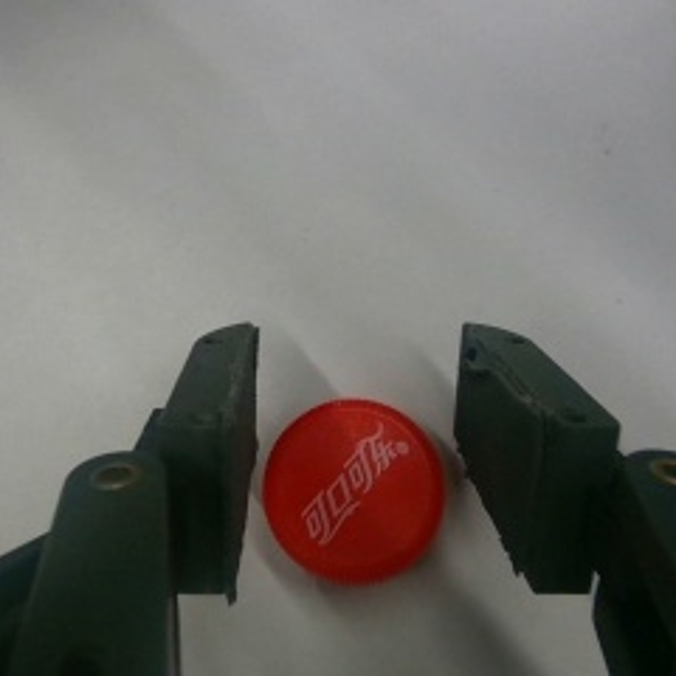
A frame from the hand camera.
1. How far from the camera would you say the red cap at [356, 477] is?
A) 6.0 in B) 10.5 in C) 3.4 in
C
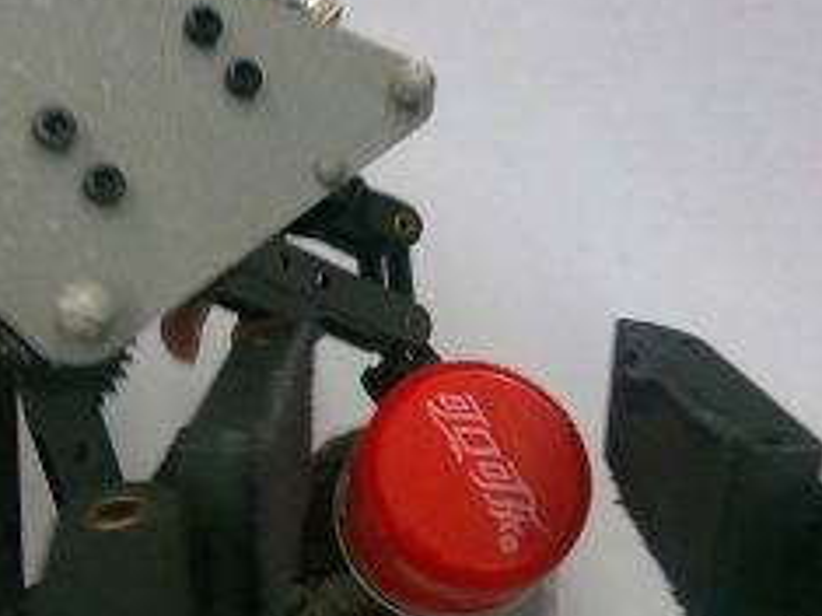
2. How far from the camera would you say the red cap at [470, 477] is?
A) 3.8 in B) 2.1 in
A
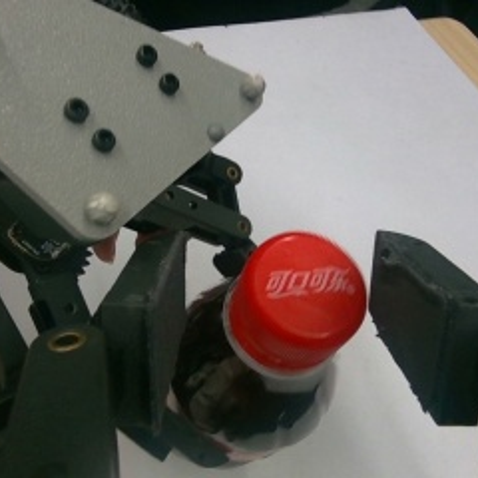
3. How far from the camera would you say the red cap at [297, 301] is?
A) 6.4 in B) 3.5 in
B
